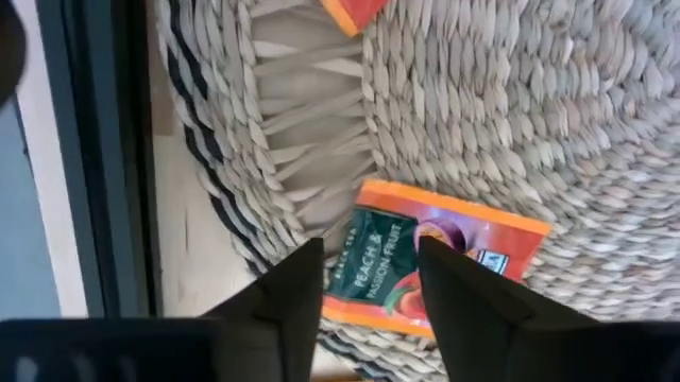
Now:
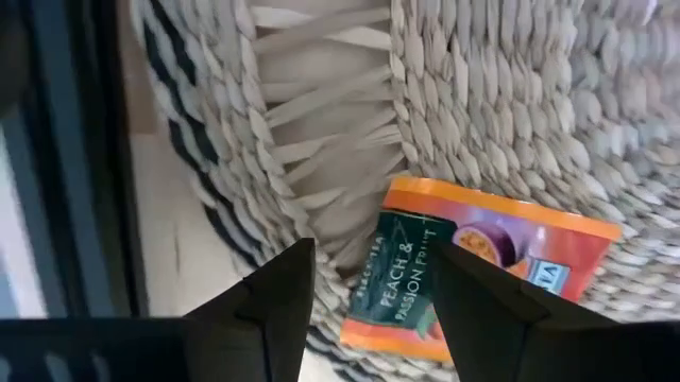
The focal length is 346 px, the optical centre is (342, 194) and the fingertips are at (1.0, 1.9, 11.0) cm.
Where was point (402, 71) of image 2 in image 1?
[371, 94]
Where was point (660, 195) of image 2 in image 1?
[585, 200]
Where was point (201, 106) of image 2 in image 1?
[211, 116]
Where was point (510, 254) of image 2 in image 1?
[461, 245]
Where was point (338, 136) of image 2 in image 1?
[320, 143]
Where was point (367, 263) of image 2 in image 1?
[343, 250]
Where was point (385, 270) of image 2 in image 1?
[358, 256]
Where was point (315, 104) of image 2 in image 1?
[301, 117]
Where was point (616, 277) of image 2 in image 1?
[552, 267]
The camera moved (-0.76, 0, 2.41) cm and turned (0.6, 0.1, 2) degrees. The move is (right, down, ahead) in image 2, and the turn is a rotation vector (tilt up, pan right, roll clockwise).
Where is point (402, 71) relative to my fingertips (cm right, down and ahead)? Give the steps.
In image 1: (371, 94)
Lens distortion: small
Without the rotation = (371, 94) rotated by (-0.6, -0.1, -2) degrees = (367, 97)
Shift in x = 367 - 402 = -35 px
Pixels from centre = 367 - 342 = 25 px
Depth = (focal length * move right - pixels from centre * move ahead) / shift = (346 * (-0.76) - 25 * 2.41) / (-35) = (-262.96 - 60.25) / (-35) = -323.21 / (-35) = 9.2 cm
Right of the camera = (x - centre x) * depth / focal length = (402 - 342) * 9.2 / 346 = 1.6 cm
Down from the camera = (y - centre y) * depth / focal length = (71 - 194) * 9.2 / 346 = -3.3 cm
Offset = (right, down, depth) - fingertips = (1.6, -3.3, 9.2) - (1.0, 1.9, 11.0) = (0.6, -5.2, -1.8) cm
Between the fingers? no
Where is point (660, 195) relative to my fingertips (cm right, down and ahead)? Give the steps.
In image 1: (585, 200)
Lens distortion: small
Without the rotation = (585, 200) rotated by (-0.6, -0.1, -2) degrees = (584, 195)
Shift in x = 584 - 660 = -76 px
Pixels from centre = 584 - 342 = 242 px
Depth = (focal length * move right - pixels from centre * move ahead) / shift = (346 * (-0.76) - 242 * 2.41) / (-76) = (-262.96 - 583.22) / (-76) = -846.18 / (-76) = 11.1 cm
Right of the camera: about 10.4 cm
Down from the camera: about 0.0 cm
Offset = (right, down, depth) - fingertips = (10.4, 0.0, 11.1) - (1.0, 1.9, 11.0) = (9.4, -1.9, 0.1) cm
Between the fingers? no
